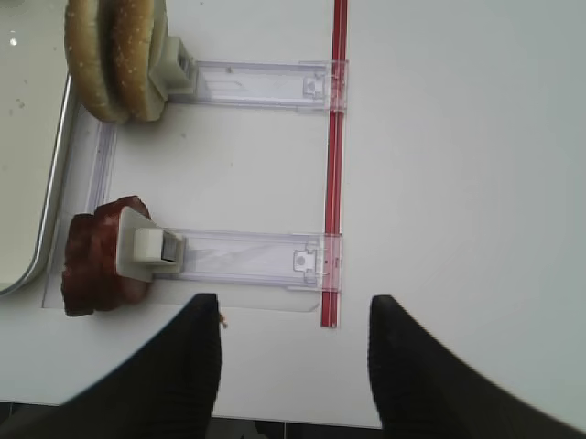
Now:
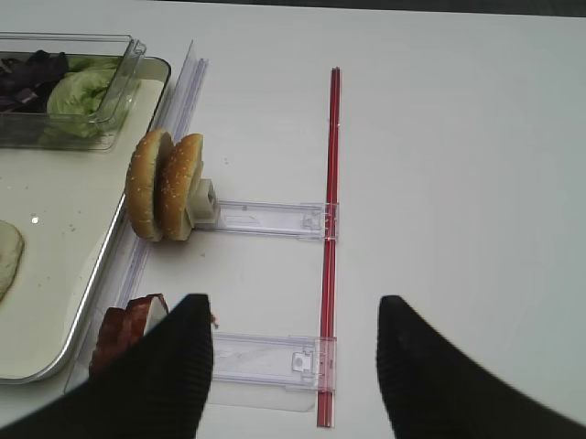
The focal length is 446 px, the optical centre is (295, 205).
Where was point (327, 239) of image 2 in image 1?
[333, 110]
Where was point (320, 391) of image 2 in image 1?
[325, 291]
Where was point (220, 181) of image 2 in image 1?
[194, 32]
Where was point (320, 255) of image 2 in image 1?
[324, 131]
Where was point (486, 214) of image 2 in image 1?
[535, 70]
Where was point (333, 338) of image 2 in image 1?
[339, 235]
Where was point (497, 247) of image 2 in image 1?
[543, 114]
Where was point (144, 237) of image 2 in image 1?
[105, 120]
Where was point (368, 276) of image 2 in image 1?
[382, 158]
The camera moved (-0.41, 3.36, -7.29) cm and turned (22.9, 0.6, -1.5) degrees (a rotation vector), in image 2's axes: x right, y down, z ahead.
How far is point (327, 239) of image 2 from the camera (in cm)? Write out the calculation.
Same point in image 1: (333, 110)
Lens distortion: small
Corrected for the turn = (333, 110) rotated by (-22.9, -0.6, 1.5) degrees = (328, 292)
Disparity in y = 292 - 239 = 53 px
Pixels from centre = 292 - 205 = 87 px
Depth = (focal length * move down - pixels from centre * move ahead) / disparity = (446 * 3.36 - 87 * (-7.29)) / 53 = (1498.56 - (-634.23)) / 53 = 2132.79 / 53 = 40.2 cm
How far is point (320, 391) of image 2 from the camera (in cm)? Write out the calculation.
Same point in image 1: (325, 291)
Lens distortion: small
Corrected for the turn = (325, 291) rotated by (-22.9, -0.6, 1.5) degrees = (320, 504)
Disparity in y = 504 - 391 = 113 px
Pixels from centre = 504 - 205 = 299 px
Depth = (focal length * move down - pixels from centre * move ahead) / disparity = (446 * 3.36 - 299 * (-7.29)) / 113 = (1498.56 - (-2179.71)) / 113 = 3678.27 / 113 = 32.6 cm
